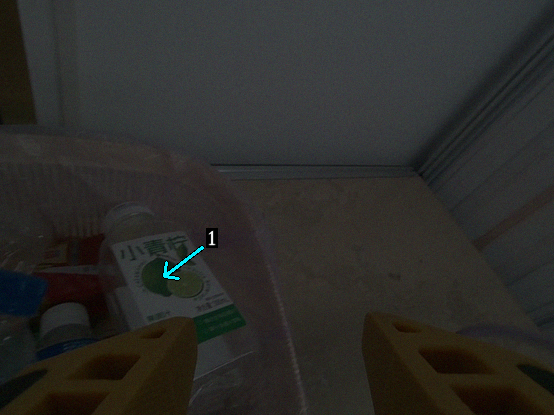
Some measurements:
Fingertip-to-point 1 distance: fourteen centimetres.
